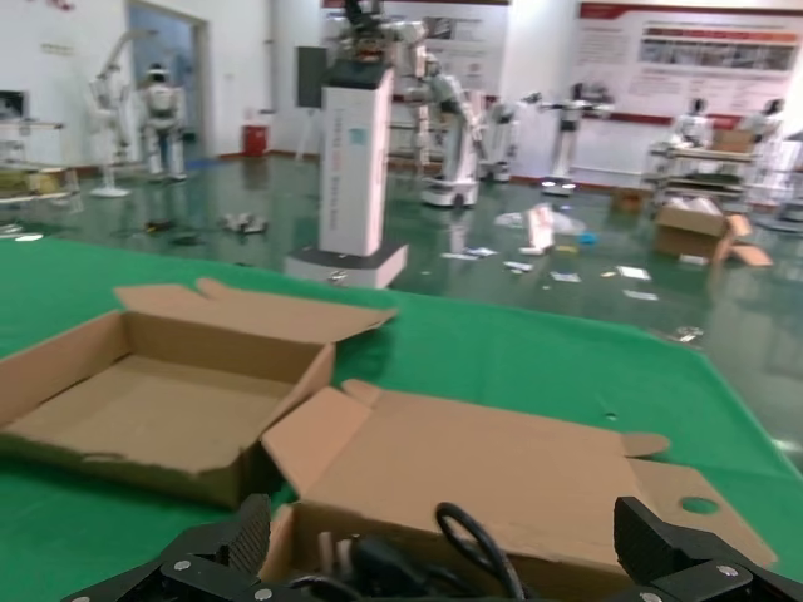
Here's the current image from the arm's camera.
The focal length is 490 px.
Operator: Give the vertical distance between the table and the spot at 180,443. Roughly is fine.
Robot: approx. 0 cm
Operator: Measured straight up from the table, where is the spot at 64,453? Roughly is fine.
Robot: approx. 3 cm
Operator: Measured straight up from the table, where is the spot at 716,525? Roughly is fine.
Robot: approx. 4 cm
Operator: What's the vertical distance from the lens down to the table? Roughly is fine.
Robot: approx. 27 cm
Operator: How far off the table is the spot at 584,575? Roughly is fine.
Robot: approx. 5 cm
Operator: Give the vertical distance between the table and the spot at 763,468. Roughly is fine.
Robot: approx. 0 cm
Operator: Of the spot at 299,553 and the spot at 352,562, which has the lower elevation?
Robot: the spot at 299,553
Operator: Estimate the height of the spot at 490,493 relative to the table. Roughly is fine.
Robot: approx. 4 cm
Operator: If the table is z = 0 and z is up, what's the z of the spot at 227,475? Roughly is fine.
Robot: approx. 4 cm
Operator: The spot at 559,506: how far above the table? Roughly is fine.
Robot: approx. 4 cm
